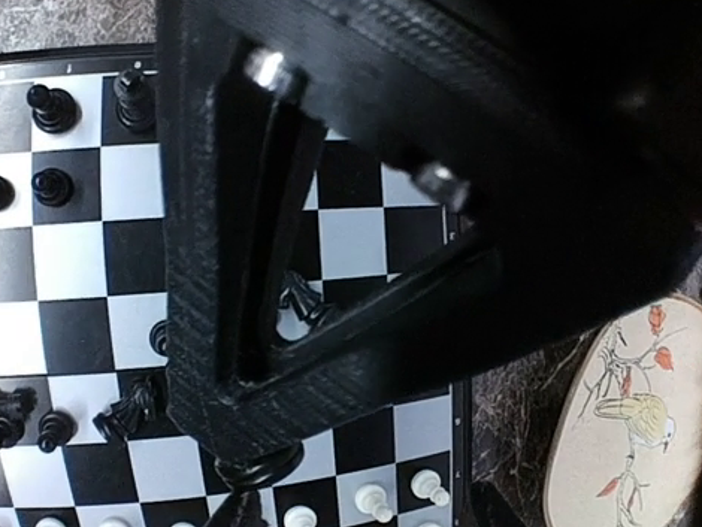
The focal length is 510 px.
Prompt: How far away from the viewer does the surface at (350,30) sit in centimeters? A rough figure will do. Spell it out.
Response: Four centimetres.

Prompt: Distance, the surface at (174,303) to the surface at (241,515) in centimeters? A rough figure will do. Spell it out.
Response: Four centimetres.

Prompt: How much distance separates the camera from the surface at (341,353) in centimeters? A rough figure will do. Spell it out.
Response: Seven centimetres.

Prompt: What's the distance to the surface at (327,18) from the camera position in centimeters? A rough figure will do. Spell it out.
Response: Four centimetres.

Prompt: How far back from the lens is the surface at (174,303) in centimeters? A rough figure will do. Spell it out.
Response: Seven centimetres.

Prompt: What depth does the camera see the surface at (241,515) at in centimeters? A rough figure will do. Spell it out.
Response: Eight centimetres.

